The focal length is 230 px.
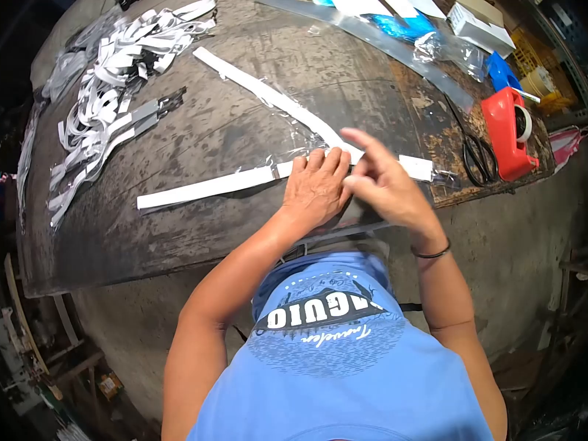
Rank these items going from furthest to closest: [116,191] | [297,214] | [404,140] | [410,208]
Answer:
1. [116,191]
2. [404,140]
3. [297,214]
4. [410,208]

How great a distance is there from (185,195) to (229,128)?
15.5 centimetres

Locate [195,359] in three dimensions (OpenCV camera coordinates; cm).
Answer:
(-12.2, 16.9, 21.9)

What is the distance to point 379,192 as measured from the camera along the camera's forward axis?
25.7 cm

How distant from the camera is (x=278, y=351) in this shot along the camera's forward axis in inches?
8.68

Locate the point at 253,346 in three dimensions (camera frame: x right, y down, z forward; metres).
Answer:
(-0.048, 0.148, 0.233)

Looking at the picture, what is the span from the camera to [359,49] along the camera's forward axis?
1.256 ft

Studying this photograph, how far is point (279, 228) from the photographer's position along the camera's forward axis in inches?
13.28

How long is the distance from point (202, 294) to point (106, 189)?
42.5 cm

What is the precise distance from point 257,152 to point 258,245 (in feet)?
0.59

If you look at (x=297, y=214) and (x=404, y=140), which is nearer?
(x=297, y=214)

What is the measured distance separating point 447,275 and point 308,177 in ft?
0.84

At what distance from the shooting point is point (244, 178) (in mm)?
393

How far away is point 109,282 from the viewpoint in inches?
17.00

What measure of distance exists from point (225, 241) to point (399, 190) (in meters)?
0.31

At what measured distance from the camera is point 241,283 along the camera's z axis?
30.9 cm

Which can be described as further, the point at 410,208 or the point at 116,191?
the point at 116,191

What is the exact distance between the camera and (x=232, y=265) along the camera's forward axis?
31.1 centimetres

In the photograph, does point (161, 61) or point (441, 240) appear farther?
point (161, 61)

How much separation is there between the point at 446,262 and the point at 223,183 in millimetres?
387

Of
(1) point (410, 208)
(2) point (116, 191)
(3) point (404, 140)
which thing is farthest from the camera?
(2) point (116, 191)

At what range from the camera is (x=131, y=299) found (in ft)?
4.14

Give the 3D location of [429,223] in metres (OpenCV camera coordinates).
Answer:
(0.168, 0.004, 0.244)
